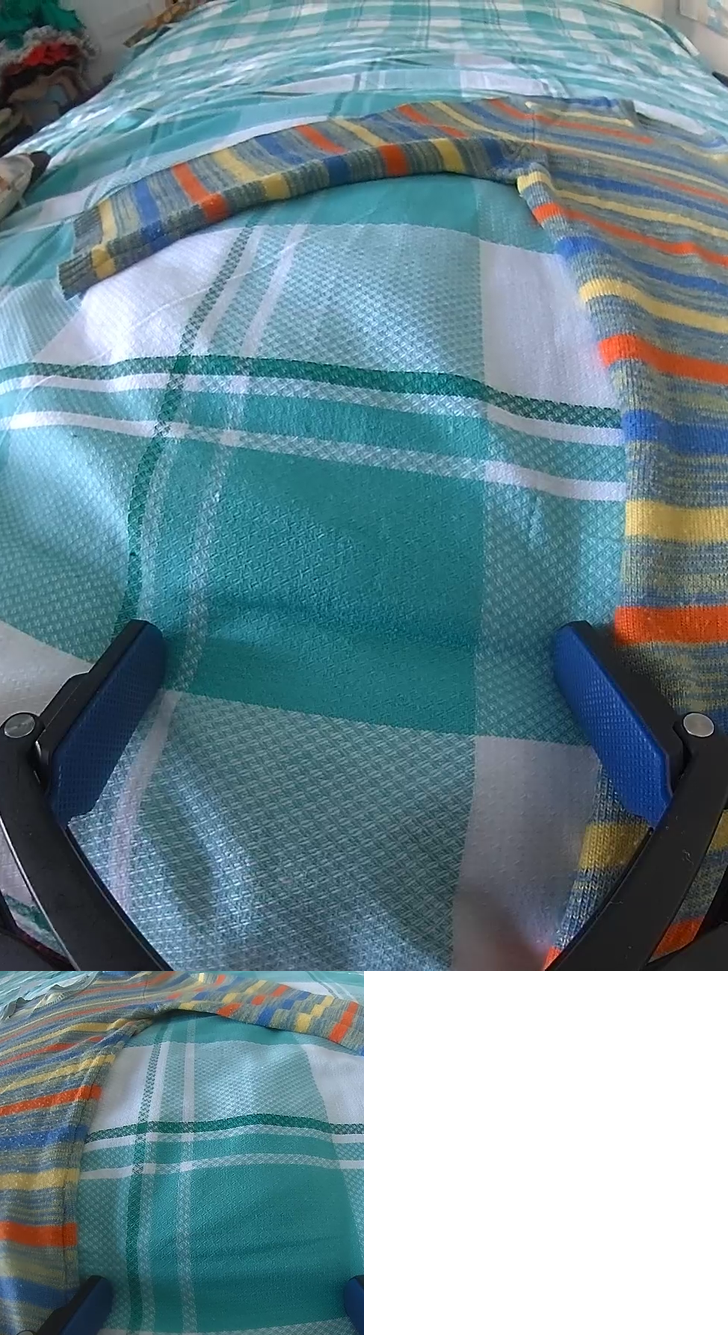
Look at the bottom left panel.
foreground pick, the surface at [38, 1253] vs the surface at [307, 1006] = The surface at [38, 1253].
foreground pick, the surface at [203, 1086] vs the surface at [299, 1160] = The surface at [299, 1160].
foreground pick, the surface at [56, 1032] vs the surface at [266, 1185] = The surface at [266, 1185].
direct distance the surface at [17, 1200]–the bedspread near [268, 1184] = 0.11 m.
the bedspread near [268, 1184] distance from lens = 0.10 m.
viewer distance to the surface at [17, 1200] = 0.11 m.
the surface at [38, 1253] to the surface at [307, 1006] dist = 0.25 m.
